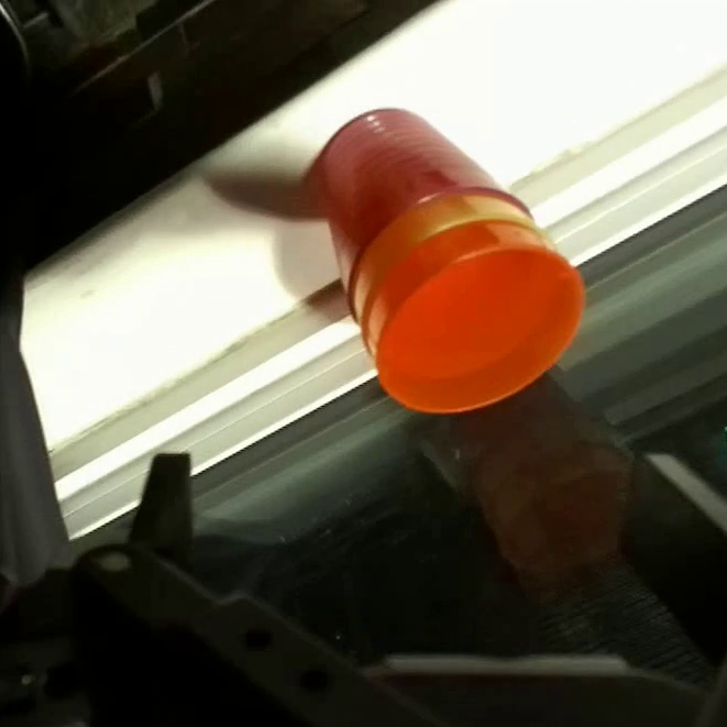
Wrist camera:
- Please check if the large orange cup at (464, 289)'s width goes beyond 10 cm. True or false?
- False
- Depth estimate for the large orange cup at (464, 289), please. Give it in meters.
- 0.28 m or so.
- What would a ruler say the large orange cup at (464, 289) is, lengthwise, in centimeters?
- Roughly 13 cm at its longest.
